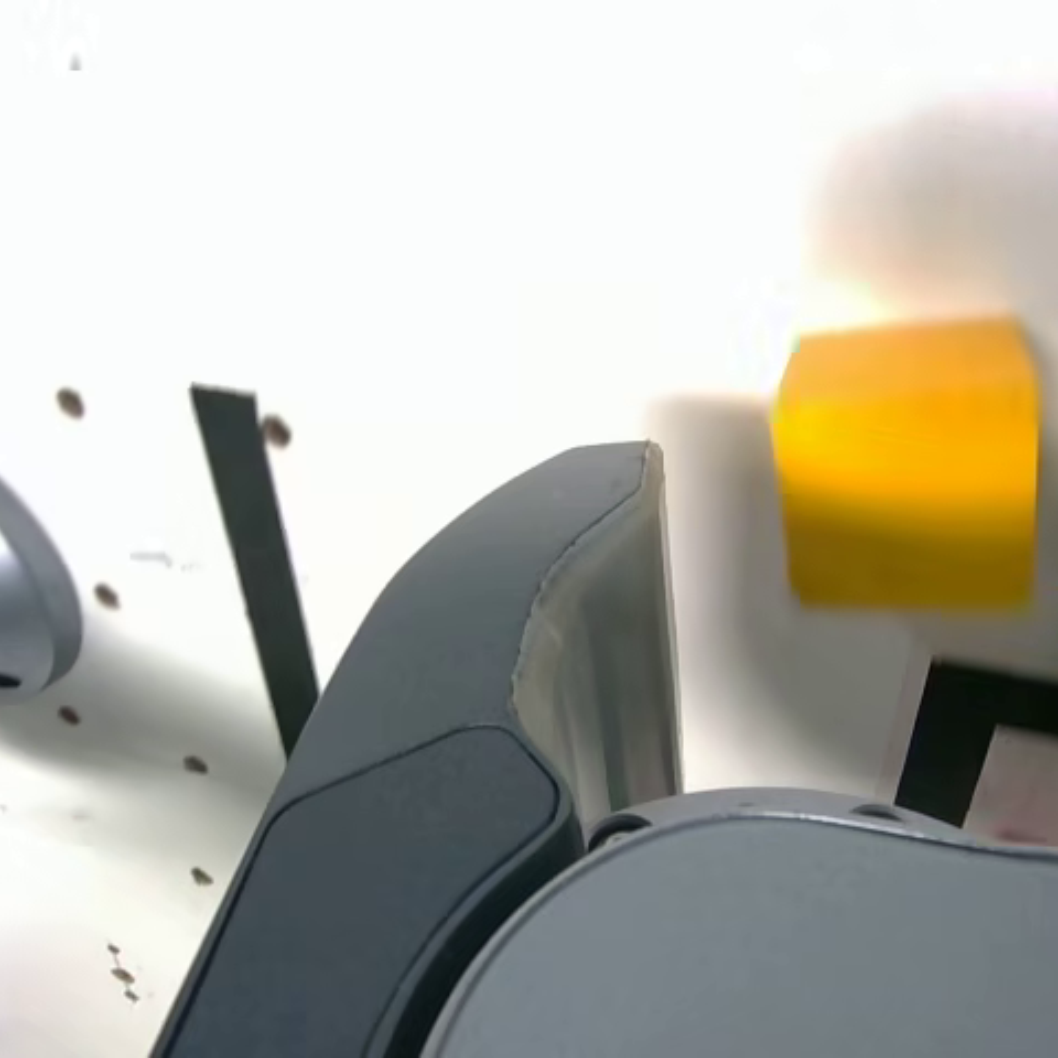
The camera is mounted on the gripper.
To grasp the yellow cube, what opening width is needed?
about 40 mm

